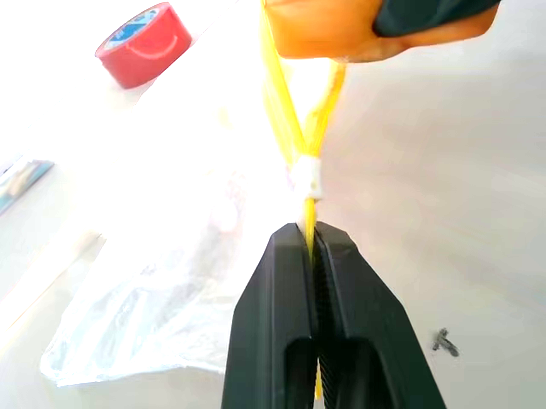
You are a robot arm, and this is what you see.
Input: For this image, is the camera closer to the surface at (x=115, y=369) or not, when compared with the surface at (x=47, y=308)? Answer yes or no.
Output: Yes.
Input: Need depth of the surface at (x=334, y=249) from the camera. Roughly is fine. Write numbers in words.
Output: Eight centimetres.
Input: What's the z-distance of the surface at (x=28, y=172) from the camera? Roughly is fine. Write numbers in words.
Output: Thirty-six centimetres.
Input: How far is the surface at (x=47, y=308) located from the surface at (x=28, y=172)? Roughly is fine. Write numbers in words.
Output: Twenty-one centimetres.
